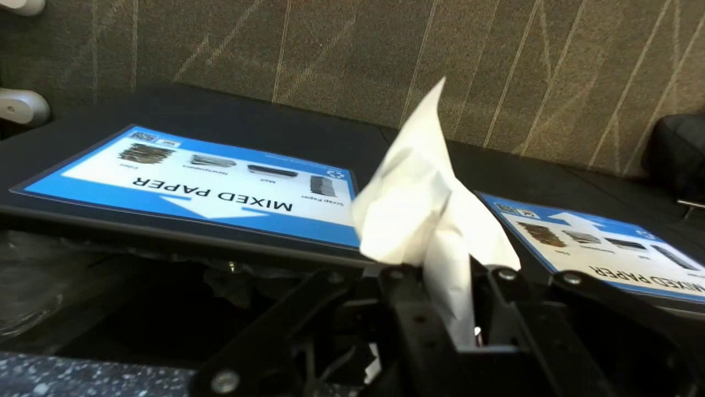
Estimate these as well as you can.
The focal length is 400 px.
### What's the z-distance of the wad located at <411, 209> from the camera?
About 14.9 cm.

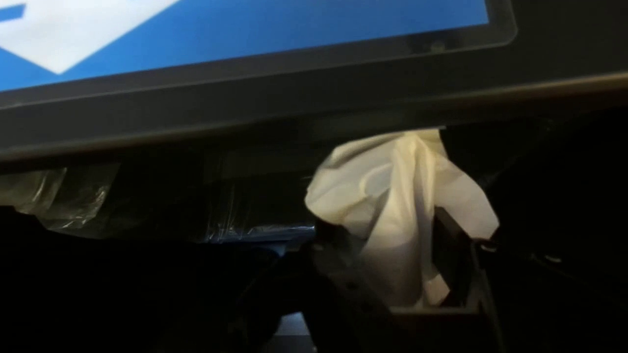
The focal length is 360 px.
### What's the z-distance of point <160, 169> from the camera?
About 40.1 cm.

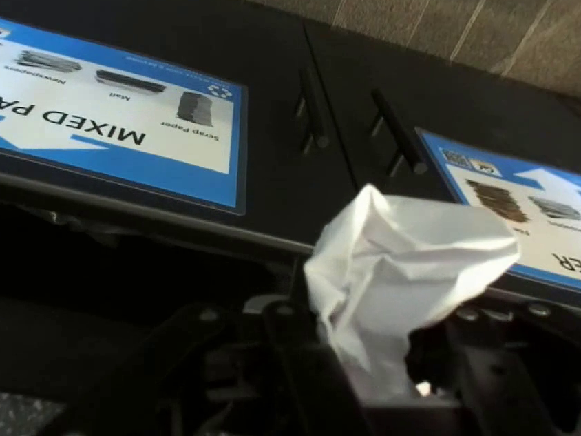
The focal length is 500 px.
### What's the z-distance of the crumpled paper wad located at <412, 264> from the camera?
About 13.2 cm.

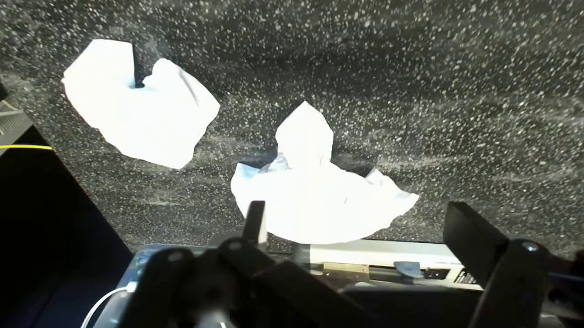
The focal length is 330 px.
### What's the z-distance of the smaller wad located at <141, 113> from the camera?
About 27.6 cm.

